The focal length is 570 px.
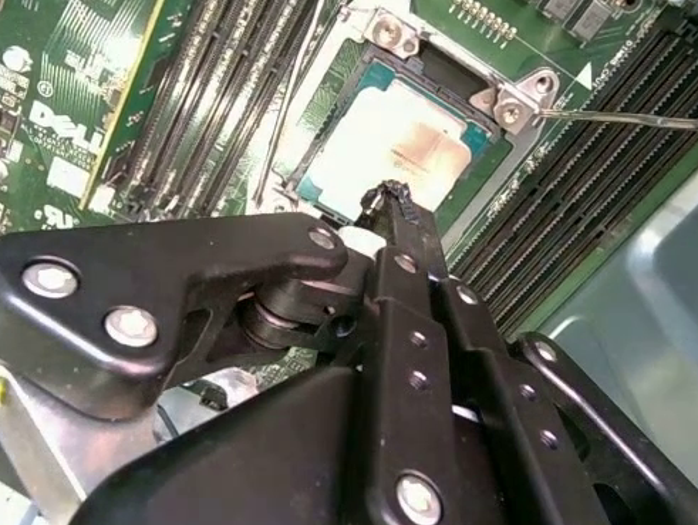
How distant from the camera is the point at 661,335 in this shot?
0.571ft

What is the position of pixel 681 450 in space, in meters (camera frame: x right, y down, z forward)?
(0.089, 0.050, 0.148)

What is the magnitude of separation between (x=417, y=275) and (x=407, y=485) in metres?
0.064

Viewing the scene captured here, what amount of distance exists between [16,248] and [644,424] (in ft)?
0.543

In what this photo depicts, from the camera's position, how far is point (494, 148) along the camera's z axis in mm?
192

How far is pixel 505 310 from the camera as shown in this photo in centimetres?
22.2

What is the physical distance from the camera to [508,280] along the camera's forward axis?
0.706ft

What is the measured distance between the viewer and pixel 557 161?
0.624 feet

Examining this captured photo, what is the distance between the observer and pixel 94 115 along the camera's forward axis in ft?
0.634

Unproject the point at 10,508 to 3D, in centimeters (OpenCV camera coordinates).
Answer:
(-14.6, 10.6, 24.2)

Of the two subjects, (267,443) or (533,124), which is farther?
(533,124)

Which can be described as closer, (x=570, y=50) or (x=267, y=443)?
(x=267, y=443)

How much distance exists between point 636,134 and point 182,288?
0.535 feet

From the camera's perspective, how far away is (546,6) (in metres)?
0.162

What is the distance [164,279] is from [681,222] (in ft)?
0.596

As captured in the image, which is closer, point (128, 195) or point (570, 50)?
point (570, 50)

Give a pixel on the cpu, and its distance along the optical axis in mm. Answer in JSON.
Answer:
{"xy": [394, 148], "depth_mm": 185}

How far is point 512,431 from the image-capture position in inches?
3.39
